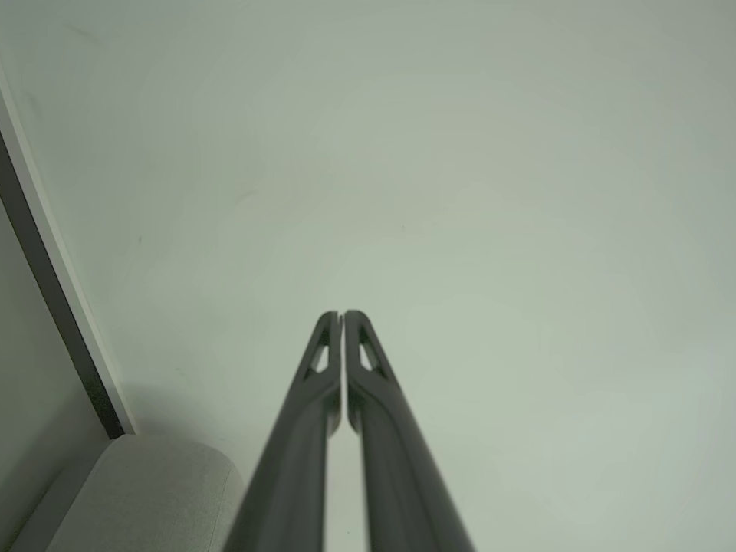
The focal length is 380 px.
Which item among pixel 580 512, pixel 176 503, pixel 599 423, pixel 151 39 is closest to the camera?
pixel 151 39

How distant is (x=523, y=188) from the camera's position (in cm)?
58.3

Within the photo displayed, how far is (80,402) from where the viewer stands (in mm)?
670

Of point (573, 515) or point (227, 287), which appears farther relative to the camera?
point (573, 515)

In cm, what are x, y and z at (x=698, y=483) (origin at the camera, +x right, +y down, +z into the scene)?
(84.1, 52.7, 95.5)

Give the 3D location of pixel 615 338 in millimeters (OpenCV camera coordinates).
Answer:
(459, 117, 723)

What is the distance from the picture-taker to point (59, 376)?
2.025 feet

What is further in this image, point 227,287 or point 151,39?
point 227,287

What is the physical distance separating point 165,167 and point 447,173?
410 millimetres

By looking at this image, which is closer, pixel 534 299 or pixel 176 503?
pixel 176 503

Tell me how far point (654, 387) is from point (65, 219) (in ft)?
3.71

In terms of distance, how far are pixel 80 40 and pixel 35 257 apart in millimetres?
345

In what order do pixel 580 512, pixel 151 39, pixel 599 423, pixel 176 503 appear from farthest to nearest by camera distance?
pixel 580 512 > pixel 599 423 > pixel 176 503 > pixel 151 39

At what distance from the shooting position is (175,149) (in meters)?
0.51

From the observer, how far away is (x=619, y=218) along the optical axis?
0.61 m

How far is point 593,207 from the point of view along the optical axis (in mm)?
604

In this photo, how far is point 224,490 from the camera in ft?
1.98

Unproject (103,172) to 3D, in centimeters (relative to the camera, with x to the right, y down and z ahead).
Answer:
(-38.6, -15.3, 51.4)

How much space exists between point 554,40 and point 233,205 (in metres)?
0.48

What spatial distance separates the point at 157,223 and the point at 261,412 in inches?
17.15

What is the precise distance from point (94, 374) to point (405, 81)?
0.76m

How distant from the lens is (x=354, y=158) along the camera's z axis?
0.54m

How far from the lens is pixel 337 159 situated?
53.8 cm
